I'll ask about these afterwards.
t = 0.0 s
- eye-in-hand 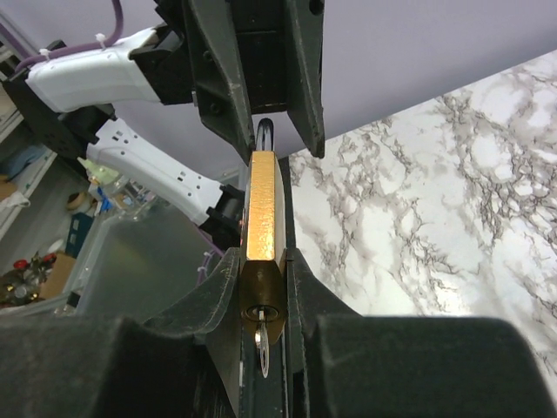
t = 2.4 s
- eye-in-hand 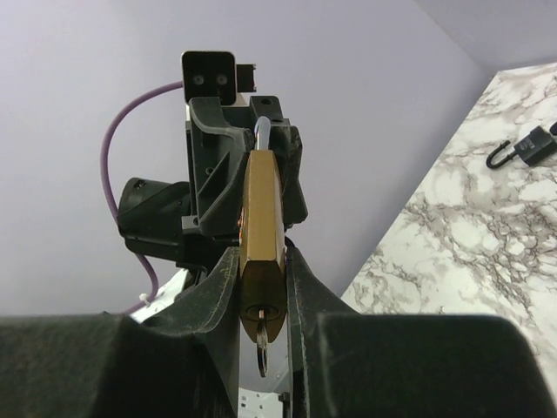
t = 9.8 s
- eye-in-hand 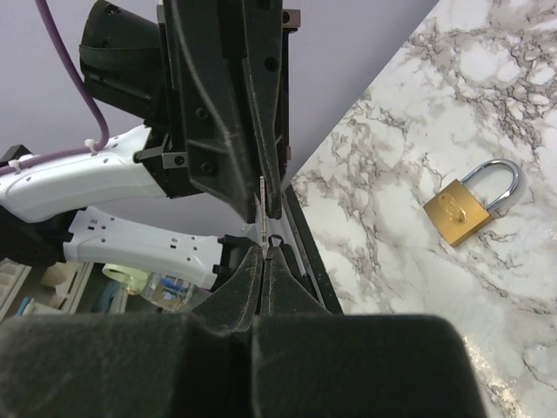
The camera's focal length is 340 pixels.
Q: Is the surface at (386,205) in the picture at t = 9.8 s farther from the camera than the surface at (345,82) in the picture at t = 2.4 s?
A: No
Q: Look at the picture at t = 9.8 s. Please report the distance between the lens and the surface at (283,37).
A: Approximately 7.3 inches
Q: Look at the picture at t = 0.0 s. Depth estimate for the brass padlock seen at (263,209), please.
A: Approximately 4.4 inches
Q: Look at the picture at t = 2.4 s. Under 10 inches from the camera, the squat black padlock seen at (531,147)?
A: No
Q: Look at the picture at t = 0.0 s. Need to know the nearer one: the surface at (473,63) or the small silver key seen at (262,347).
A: The small silver key seen at (262,347)
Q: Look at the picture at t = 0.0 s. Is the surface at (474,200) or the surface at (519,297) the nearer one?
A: The surface at (519,297)
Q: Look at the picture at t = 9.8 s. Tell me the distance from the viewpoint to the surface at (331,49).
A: Approximately 24.8 inches
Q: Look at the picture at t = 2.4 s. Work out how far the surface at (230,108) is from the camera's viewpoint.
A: Approximately 10.0 inches
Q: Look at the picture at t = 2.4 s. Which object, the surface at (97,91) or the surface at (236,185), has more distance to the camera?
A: The surface at (97,91)
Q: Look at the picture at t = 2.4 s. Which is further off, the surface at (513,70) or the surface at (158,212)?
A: The surface at (513,70)
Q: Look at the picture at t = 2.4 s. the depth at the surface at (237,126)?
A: Approximately 9.7 inches
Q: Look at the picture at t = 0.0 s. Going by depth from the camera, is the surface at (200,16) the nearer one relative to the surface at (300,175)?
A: Yes
